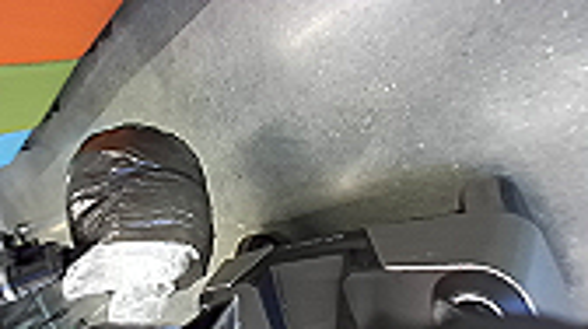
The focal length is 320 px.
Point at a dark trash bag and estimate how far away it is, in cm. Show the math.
Pixel: (138, 194)
Endpoints: (72, 170), (213, 224)
Size in the image = sqrt((213 - 72)**2 + (224 - 170)**2) = 151 px
Actual size ~ 22.8 cm
Distance from the camera = focal length * actual size / size in the image = 320 * 22.8 / 151 = 48.3 cm
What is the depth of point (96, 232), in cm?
46.1
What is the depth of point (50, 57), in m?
0.911
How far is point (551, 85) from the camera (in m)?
0.484
